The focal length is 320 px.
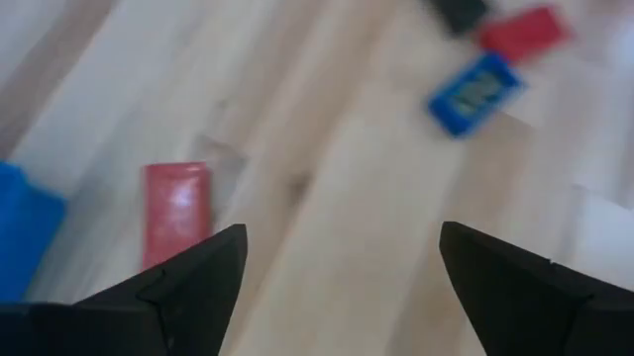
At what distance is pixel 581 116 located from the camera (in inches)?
9.93

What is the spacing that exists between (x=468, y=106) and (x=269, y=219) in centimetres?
16.0

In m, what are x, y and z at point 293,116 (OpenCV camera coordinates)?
(-0.018, -0.045, 0.223)

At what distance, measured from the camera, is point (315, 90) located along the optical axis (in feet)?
0.749

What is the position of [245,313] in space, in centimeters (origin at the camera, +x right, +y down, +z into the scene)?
(-4.6, 8.3, 19.8)

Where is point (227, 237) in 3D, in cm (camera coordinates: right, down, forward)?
(-2.6, 1.6, 9.1)

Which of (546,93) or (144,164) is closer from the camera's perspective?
(144,164)

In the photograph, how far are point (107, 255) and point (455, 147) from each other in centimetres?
24.3

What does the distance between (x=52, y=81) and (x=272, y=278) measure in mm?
192

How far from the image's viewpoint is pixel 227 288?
88 millimetres

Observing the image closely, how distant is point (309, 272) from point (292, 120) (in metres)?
0.103

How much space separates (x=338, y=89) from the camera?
9.07 inches

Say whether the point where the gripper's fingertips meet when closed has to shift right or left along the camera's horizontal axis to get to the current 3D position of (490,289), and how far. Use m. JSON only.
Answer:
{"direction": "right", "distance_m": 0.033}

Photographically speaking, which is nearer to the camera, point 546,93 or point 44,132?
point 44,132

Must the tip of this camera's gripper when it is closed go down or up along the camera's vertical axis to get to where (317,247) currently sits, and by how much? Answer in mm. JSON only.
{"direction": "down", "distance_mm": 25}

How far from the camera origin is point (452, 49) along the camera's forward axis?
0.813ft

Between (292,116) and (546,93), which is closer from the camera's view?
(292,116)

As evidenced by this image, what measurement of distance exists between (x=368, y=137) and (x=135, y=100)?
15.9 cm

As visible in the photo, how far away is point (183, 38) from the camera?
22.2cm

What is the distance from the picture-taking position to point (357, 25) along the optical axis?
0.241 meters

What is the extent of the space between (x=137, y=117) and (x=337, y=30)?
6.04 inches

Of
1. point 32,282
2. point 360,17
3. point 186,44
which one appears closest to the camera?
point 32,282

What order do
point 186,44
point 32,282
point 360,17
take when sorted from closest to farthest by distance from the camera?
point 32,282 < point 186,44 < point 360,17

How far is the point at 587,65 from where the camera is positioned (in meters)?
0.261

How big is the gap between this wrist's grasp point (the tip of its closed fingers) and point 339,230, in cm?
10.6

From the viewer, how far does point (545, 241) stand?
0.757 feet

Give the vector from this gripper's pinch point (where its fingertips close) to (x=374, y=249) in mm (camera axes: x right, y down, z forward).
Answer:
(27, 27, 105)
